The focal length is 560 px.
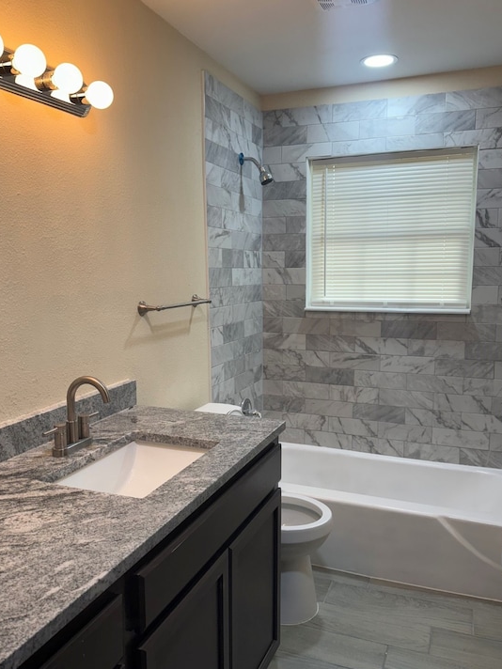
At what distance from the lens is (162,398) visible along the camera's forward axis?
8.09 ft

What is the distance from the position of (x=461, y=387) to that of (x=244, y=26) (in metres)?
2.20

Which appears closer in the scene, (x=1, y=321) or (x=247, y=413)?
(x=1, y=321)

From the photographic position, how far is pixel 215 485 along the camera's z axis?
1421 mm

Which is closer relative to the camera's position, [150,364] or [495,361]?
[150,364]

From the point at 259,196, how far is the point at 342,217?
53cm

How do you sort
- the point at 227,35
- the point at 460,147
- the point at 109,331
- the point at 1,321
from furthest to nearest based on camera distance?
the point at 460,147 → the point at 227,35 → the point at 109,331 → the point at 1,321

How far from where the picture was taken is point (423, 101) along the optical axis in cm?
308

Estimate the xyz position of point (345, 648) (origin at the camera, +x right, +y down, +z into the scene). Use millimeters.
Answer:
(374, 1245, 2182)

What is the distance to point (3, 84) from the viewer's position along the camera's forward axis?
1494 millimetres

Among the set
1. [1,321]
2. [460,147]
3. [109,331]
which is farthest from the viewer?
[460,147]

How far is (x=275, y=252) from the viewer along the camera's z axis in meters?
3.52

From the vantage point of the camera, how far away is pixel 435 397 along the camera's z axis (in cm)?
326

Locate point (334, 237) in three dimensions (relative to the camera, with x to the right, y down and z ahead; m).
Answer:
(0.52, -0.60, 3.46)

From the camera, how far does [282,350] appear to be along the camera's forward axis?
3596 mm

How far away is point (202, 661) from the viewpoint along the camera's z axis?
1.40 meters

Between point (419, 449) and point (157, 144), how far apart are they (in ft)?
7.47

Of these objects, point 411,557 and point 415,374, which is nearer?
point 411,557

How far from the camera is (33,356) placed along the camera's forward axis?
171 cm

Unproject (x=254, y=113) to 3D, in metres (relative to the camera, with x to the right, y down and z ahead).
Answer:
(0.02, -1.32, 3.31)

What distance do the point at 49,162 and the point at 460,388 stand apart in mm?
2495

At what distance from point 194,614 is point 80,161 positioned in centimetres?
145

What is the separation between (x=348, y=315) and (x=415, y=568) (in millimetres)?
1481
